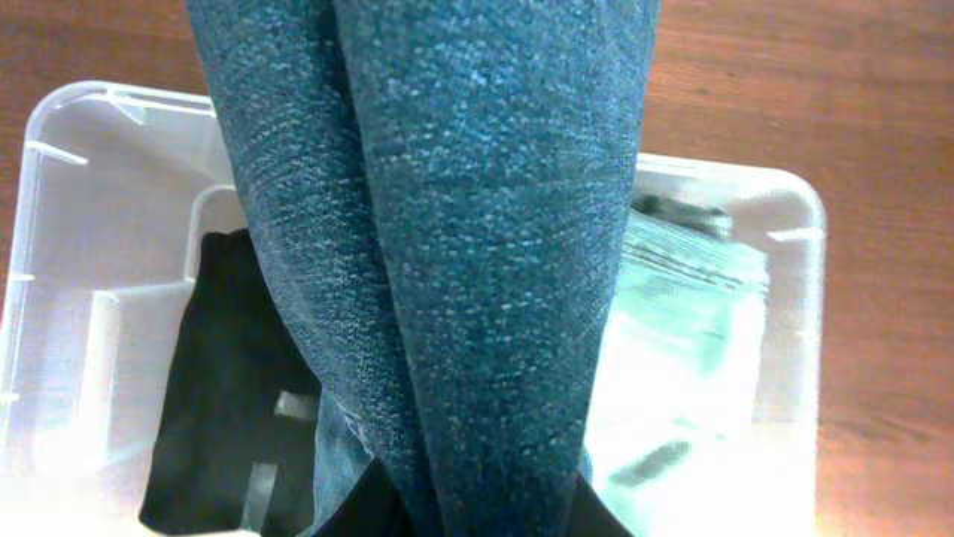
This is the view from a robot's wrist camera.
Query: What direction, left or right, puts the gripper in line with the black cloth located at x=236, y=358?
Result: left
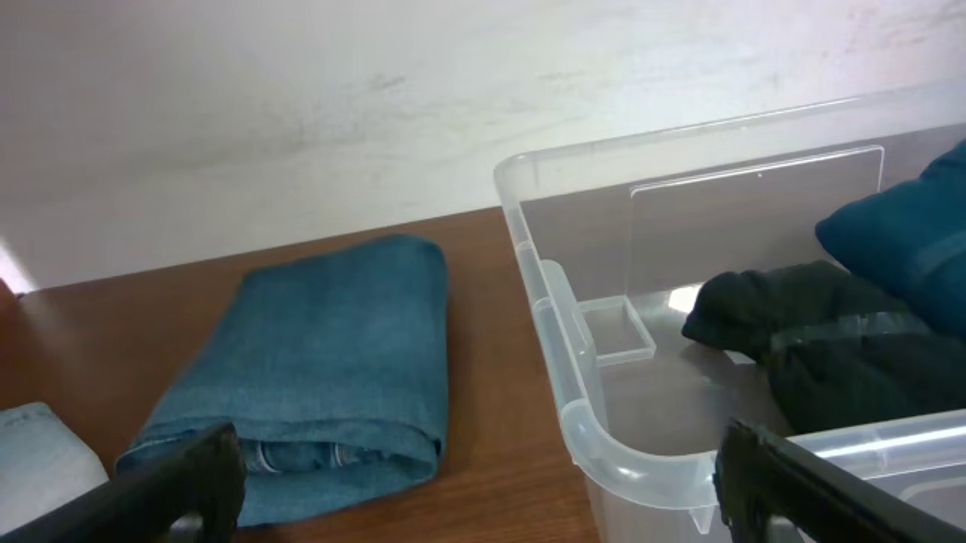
Query: What direction, left or right, puts the gripper in line with the black cloth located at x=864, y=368?
Result: right
